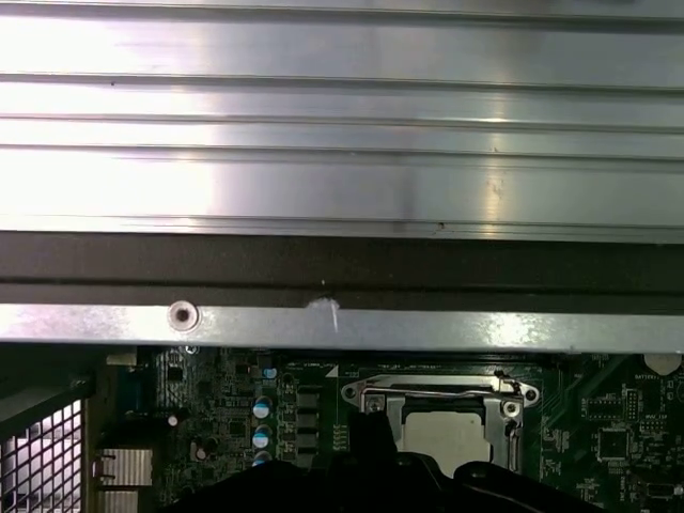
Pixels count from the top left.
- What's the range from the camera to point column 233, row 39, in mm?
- 230 millimeters
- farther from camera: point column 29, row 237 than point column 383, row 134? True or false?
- False
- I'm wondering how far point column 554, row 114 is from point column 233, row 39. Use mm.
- 182 millimeters
